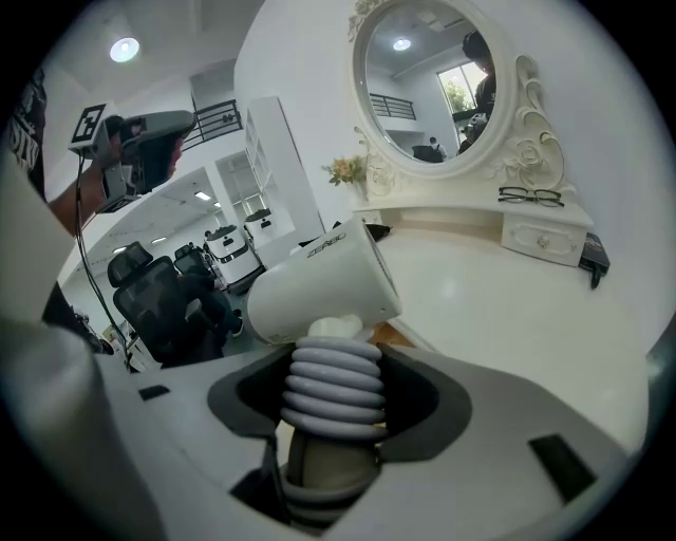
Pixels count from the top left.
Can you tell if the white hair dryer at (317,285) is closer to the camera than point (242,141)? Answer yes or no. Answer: yes
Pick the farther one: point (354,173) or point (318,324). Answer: point (354,173)
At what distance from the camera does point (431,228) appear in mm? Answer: 436 millimetres
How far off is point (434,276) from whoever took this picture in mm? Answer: 259 millimetres
